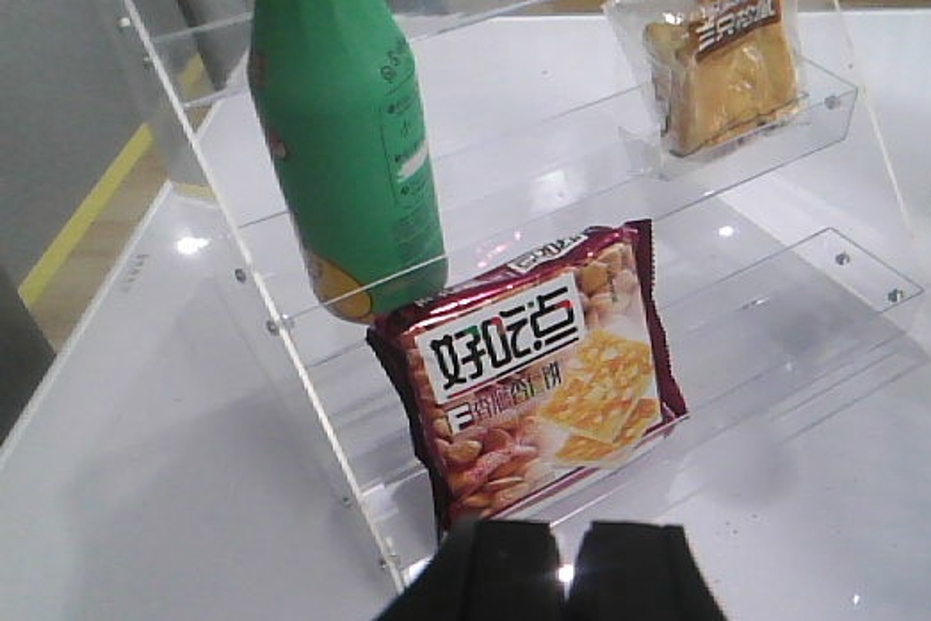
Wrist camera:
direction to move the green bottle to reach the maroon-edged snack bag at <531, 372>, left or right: right
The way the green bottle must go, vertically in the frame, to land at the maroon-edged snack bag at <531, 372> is down.
